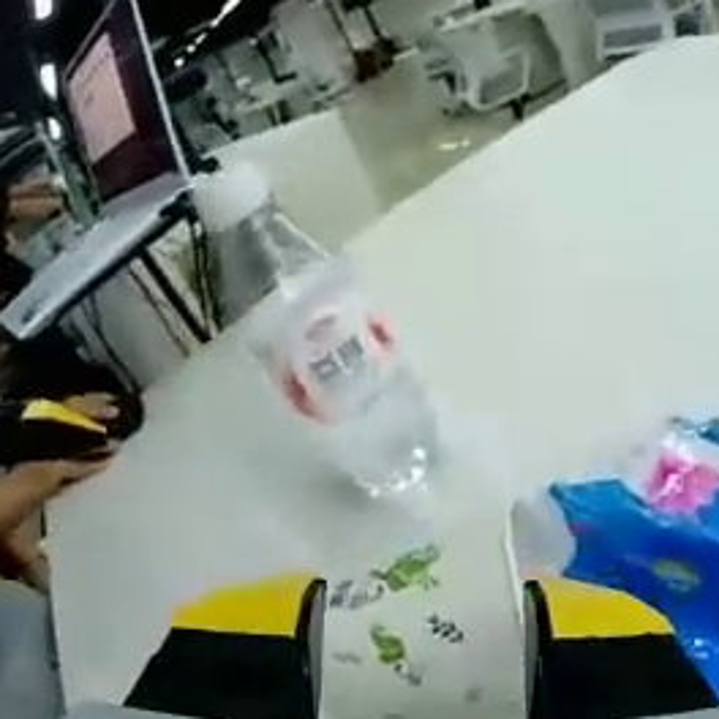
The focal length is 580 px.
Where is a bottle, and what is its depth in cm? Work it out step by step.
Position in the image: (325, 347)
Edge pixels: (265, 367), (357, 291)
Size in pixels = √((357 − 265)² + (367 − 291)²) = 119 px
True size ≈ 5.3 cm
Depth = focal length × true size ÷ size in pixels = 580 × 5.3 ÷ 119 = 25.8 cm
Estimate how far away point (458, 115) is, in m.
4.390
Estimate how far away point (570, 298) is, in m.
0.373
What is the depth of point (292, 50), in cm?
466.2
